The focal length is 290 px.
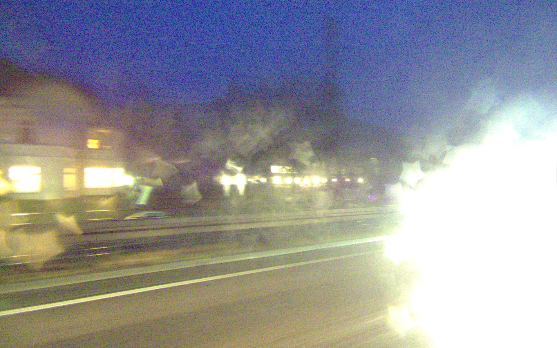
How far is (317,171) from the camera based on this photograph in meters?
46.4

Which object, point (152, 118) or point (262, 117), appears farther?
point (262, 117)

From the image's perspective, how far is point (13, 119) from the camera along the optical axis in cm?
2447

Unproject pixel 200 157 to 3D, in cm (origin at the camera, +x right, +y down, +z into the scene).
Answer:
(-924, -212, 3307)

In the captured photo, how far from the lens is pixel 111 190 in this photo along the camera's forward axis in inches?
1266

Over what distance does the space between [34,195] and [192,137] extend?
44.7 ft

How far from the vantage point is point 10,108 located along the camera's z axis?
24399mm

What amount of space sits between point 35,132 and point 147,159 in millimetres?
11499

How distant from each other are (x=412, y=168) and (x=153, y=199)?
6244 centimetres

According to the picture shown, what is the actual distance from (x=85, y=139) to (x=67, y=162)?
4.36 meters

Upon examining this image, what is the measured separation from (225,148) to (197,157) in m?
3.43

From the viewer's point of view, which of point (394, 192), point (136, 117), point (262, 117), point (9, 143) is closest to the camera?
point (9, 143)

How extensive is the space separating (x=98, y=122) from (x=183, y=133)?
31.6 ft

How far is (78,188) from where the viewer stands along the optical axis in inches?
1211

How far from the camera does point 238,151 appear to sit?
33383mm

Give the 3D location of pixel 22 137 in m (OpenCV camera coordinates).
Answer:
(-26.28, -3.74, 29.11)

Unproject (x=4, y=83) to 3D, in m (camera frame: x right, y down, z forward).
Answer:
(-24.10, -7.80, 24.95)

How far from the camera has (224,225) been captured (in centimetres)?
562

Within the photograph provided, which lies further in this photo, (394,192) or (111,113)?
(394,192)

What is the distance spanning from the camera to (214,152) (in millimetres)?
34147

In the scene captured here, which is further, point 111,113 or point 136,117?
point 136,117

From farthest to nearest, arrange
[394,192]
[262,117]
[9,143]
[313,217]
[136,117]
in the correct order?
[394,192], [262,117], [136,117], [9,143], [313,217]

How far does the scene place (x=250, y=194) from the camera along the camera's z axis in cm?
3349
